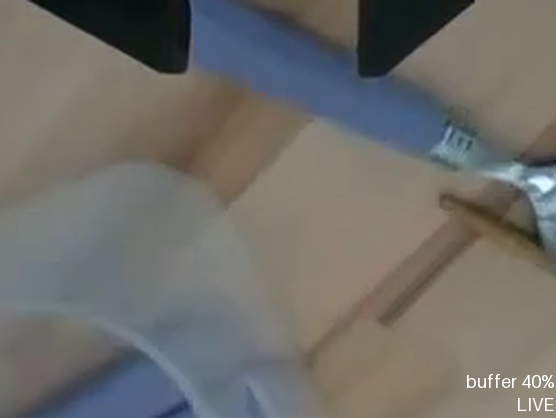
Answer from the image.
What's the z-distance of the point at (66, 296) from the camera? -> 19.2 cm
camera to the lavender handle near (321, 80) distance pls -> 16.3 cm
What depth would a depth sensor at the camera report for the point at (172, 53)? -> 9.7 cm
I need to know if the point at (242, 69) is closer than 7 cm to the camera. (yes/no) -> no
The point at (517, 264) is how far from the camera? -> 18.2 cm
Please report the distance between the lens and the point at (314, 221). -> 18.1 cm
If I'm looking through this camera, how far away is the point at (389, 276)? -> 18.6 cm
